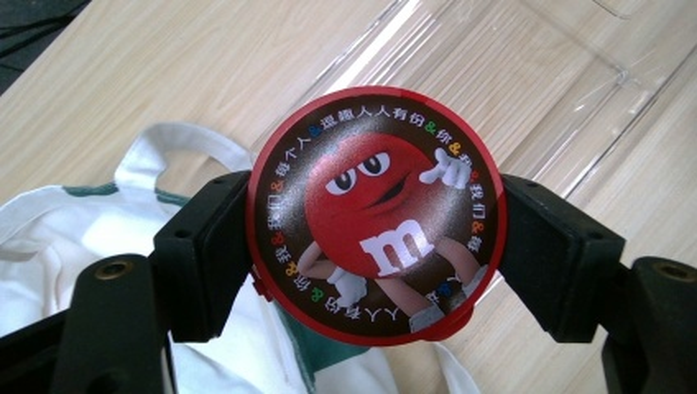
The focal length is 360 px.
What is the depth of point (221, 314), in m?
0.078
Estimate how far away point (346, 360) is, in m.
0.215
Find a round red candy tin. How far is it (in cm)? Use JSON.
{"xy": [375, 204], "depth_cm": 8.8}
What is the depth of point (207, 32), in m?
0.314
